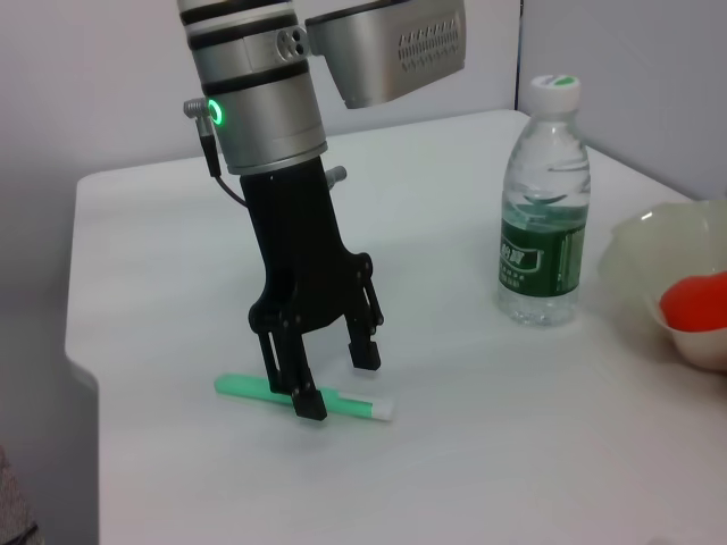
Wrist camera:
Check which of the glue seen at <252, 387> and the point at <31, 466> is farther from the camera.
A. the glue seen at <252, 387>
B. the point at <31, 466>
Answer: B
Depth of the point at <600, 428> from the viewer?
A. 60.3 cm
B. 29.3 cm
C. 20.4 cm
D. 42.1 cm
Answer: D
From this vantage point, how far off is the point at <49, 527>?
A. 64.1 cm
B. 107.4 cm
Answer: B
